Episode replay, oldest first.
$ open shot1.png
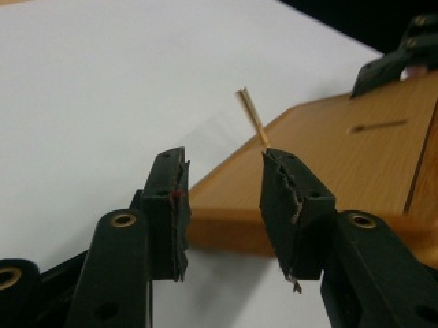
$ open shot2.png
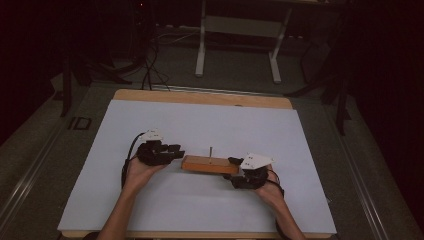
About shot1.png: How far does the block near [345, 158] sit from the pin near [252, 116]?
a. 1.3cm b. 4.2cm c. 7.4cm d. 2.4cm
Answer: c
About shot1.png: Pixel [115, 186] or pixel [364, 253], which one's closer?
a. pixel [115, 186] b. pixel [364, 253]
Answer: b
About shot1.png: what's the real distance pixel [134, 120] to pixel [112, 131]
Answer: 2.0cm.
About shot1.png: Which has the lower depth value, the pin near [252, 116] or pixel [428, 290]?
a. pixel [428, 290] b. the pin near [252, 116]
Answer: a
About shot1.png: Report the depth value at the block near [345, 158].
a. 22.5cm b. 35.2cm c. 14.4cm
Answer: c
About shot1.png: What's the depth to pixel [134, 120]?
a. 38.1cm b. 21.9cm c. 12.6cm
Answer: b
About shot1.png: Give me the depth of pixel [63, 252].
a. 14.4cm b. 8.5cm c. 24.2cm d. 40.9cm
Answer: a
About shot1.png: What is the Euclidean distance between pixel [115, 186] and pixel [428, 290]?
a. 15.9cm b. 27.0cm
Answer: a
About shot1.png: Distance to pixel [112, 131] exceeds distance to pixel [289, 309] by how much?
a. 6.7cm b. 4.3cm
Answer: b
